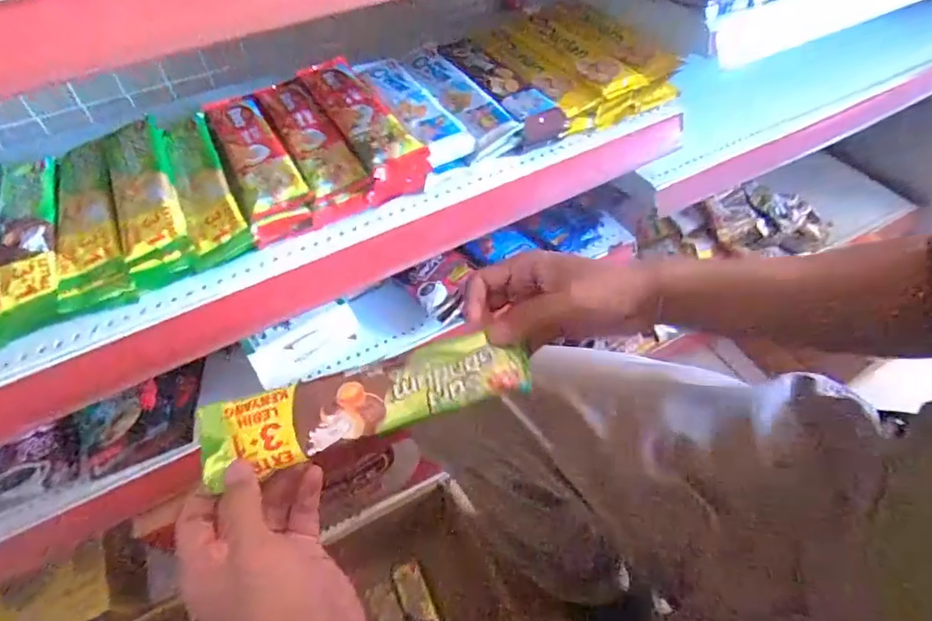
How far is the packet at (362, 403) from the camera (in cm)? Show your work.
Opposite edges: (200, 459), (522, 350)
True size ≈ 21.0 cm
Size in the image = √((522 − 200)² + (459 − 350)²) = 340 px
Focal length ≈ 520 px
Distance = focal length × true size / size in the image = 520 × 21.0 / 340 = 32.1 cm
